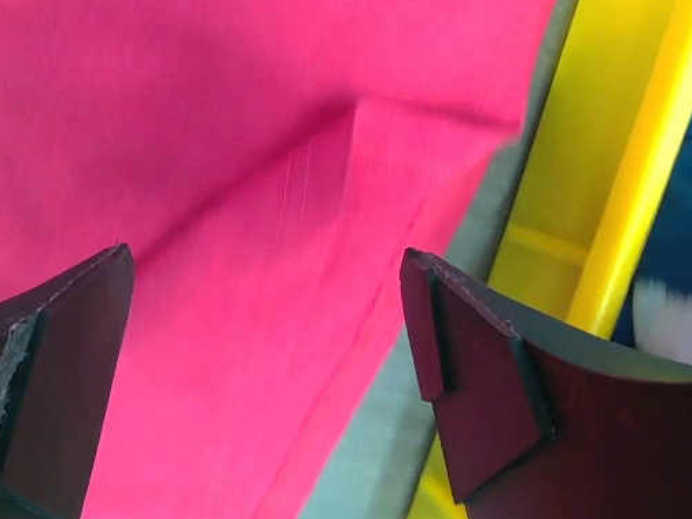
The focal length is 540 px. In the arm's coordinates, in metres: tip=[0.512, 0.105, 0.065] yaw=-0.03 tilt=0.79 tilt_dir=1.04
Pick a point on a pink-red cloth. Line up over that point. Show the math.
Pink-red cloth: at (256, 76)
Where the gripper would land: (222, 231)
Offset right in the image ~ 0.012 m
Offset up in the image ~ 0.051 m
Image right, in the arm's axes = (cos(yaw), sin(yaw)) = (cos(-0.03), sin(-0.03)) = (1.000, -0.030)
Image up, in the arm's axes = (-sin(yaw), cos(yaw)) = (0.030, 1.000)
Move = offset right * image right + offset up * image up = 0.012 * (1.000, -0.030) + 0.051 * (0.030, 1.000) = (0.014, 0.051) m
New position = tip + move = (0.512, 0.105) + (0.014, 0.051) = (0.526, 0.156) m
Length of the move = sqrt(0.014**2 + 0.051**2) = 0.053 m
Lined up before the move (within 0.02 m)? 0.053 >= 0.02, so no
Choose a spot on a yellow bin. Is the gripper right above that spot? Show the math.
Yellow bin: at (640, 44)
Where the gripper would land: (222, 231)
Offset right in the image ~ 0.151 m
Offset up in the image ~ 0.065 m
Image right, in the arm's axes = (cos(yaw), sin(yaw)) = (cos(-0.03), sin(-0.03)) = (1.000, -0.030)
Image up, in the arm's axes = (-sin(yaw), cos(yaw)) = (0.030, 1.000)
Move = offset right * image right + offset up * image up = 0.151 * (1.000, -0.030) + 0.065 * (0.030, 1.000) = (0.153, 0.060) m
New position = tip + move = (0.512, 0.105) + (0.153, 0.060) = (0.665, 0.165) m
Length of the move = sqrt(0.153**2 + 0.060**2) = 0.164 m
Lined up (within 0.02 m)? 0.164 >= 0.02, so no
